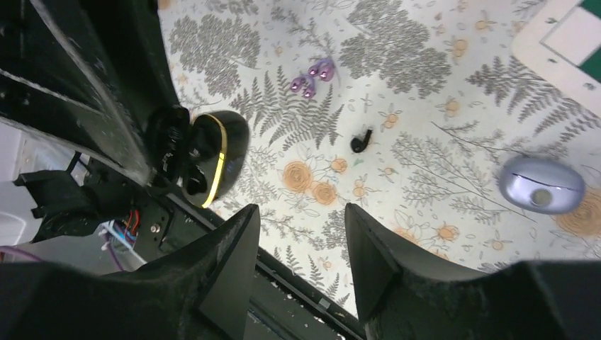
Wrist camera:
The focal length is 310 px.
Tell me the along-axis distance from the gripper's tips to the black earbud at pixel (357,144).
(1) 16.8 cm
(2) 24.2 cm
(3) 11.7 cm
1
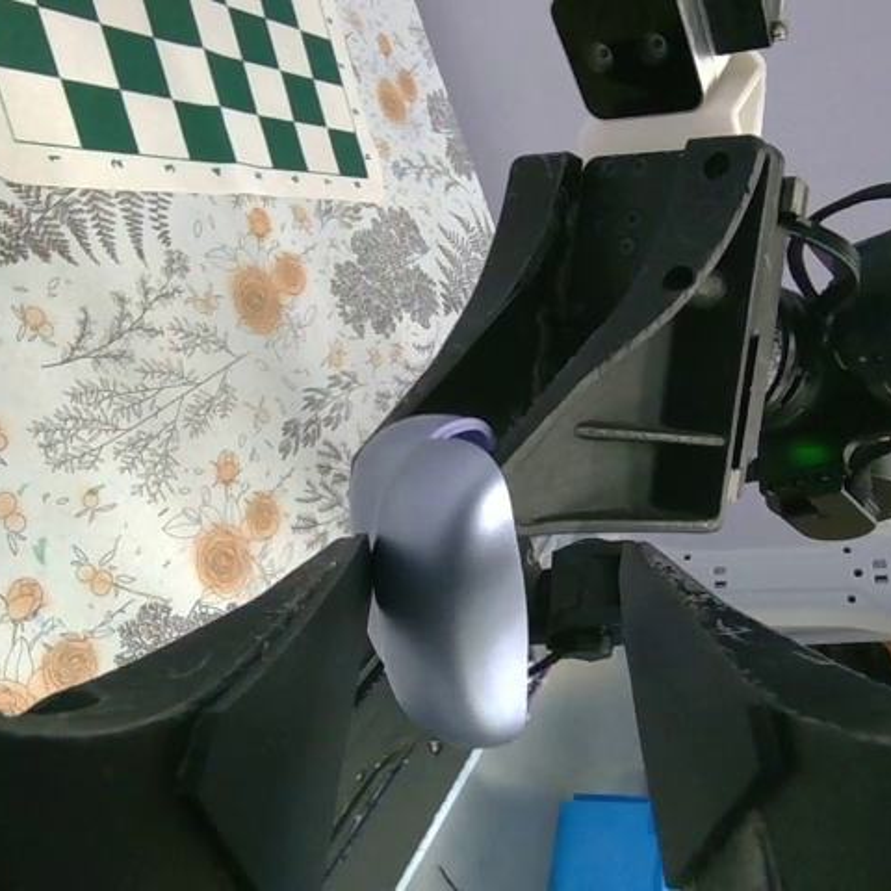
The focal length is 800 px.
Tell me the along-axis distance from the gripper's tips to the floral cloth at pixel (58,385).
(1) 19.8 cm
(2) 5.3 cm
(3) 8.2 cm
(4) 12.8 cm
1
